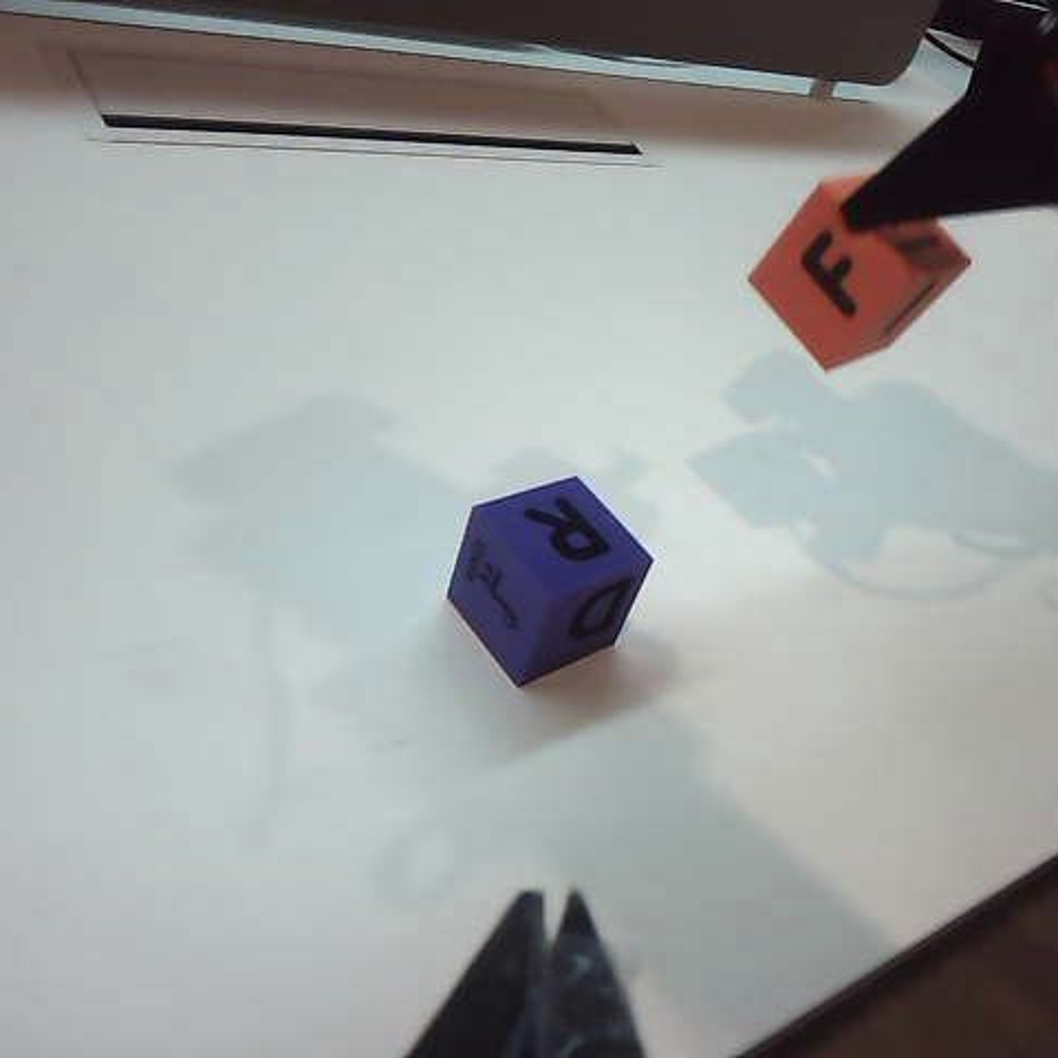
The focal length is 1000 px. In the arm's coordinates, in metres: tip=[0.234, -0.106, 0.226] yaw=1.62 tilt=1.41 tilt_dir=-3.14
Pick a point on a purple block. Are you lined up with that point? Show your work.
Purple block: pixel (549, 576)
Going straight down, the gripper lands: below the image
Error right in the image ≈ 0.012 m
Error up in the image ≈ 0.216 m
Image right, in the arm's axes = (cos(yaw), sin(yaw)) = (cos(1.62), sin(1.62)) = (-0.049, 0.999)
Image up, in the arm's axes = (-sin(yaw), cos(yaw)) = (-0.999, -0.049)
Move = error right · image right + error up · image up = 0.012 · (-0.049, 0.999) + 0.216 · (-0.999, -0.049) = (-0.216, 0.001) m
Goal = tip + move = (0.234, -0.106) + (-0.216, 0.001) = (0.018, -0.105) m
Distance to move = √((-0.216)² + 0.001²) = 0.216 m
Lined up (within 0.02 m)? 0.216 ≥ 0.02, so no
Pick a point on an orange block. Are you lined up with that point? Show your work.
Orange block: pixel (858, 267)
Going straight down, the gripper lands: below the image
Error right in the image ≈ 0.095 m
Error up in the image ≈ 0.291 m
Image right, in the arm's axes = (cos(yaw), sin(yaw)) = (cos(1.62), sin(1.62)) = (-0.049, 0.999)
Image up, in the arm's axes = (-sin(yaw), cos(yaw)) = (-0.999, -0.049)
Move = error right · image right + error up · image up = 0.095 · (-0.049, 0.999) + 0.291 · (-0.999, -0.049) = (-0.295, 0.081) m
Goal = tip + move = (0.234, -0.106) + (-0.295, 0.081) = (-0.061, -0.025) m
Distance to move = √((-0.295)² + 0.081²) = 0.306 m
Lined up (within 0.02 m)? 0.306 ≥ 0.02, so no
